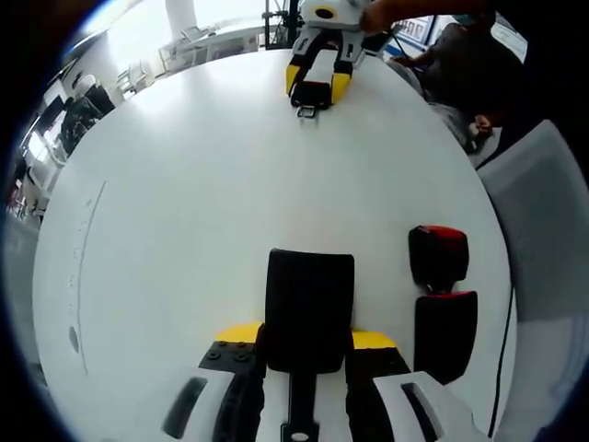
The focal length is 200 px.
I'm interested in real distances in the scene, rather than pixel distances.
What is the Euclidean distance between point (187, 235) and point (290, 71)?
0.245 meters
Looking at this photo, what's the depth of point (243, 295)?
0.130 meters
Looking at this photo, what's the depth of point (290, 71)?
0.197 meters
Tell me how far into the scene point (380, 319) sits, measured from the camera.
0.125 meters
